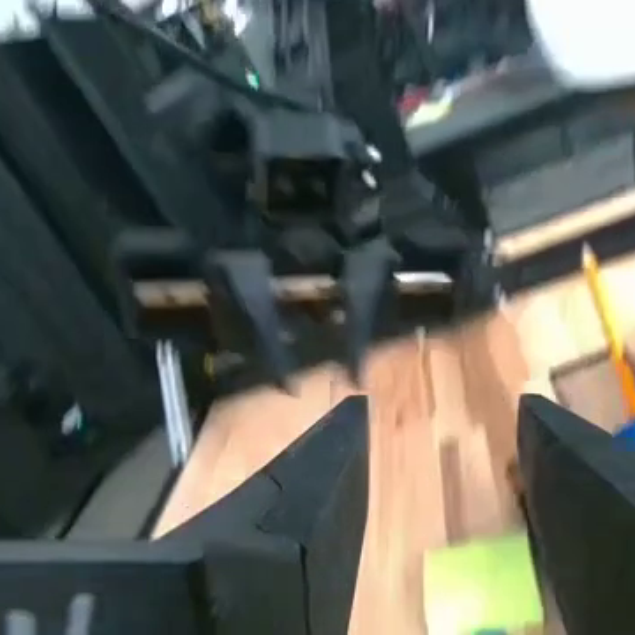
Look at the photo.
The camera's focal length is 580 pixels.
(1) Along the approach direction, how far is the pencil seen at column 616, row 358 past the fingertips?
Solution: about 0.26 m
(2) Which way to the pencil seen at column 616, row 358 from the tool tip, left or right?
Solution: right
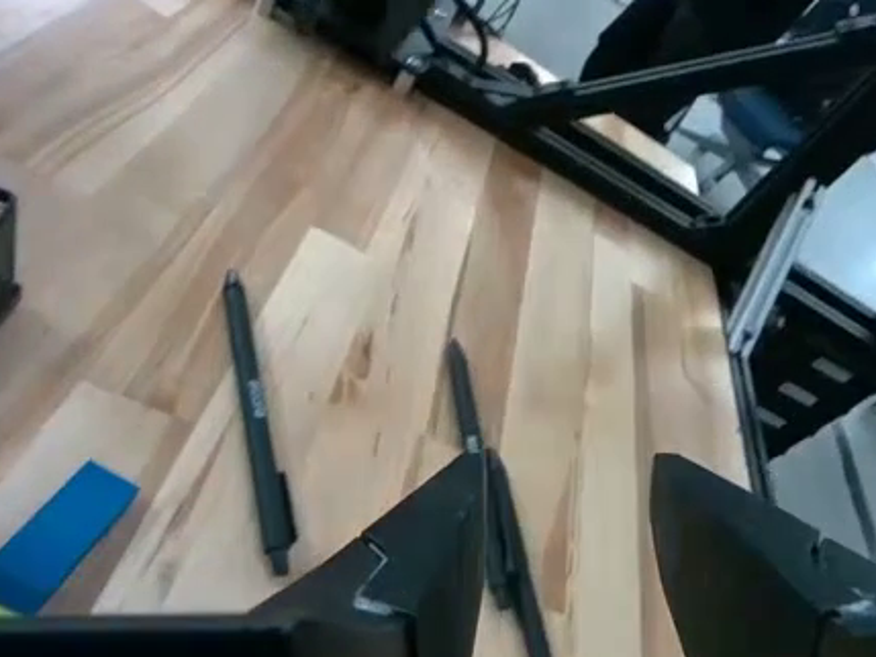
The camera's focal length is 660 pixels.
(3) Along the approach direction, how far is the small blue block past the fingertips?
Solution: about 0.07 m
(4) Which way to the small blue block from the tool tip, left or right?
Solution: left
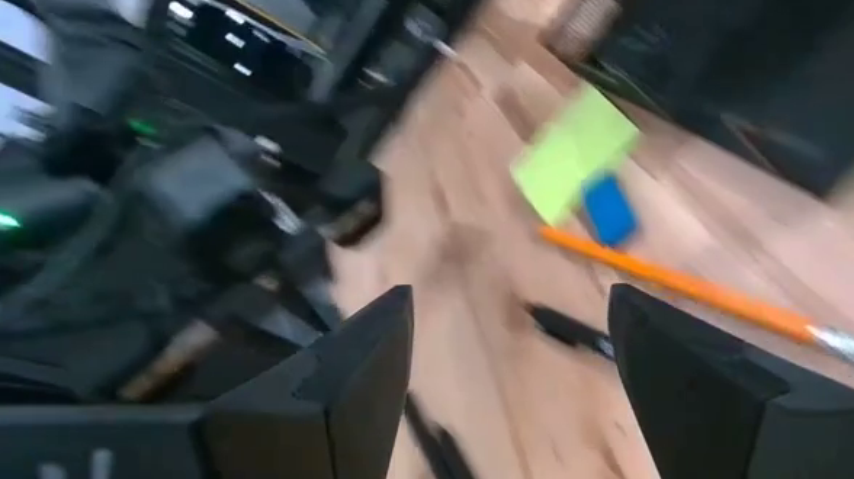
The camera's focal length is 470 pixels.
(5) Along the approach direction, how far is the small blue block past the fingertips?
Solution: about 0.14 m
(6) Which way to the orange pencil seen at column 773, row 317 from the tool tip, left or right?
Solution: right
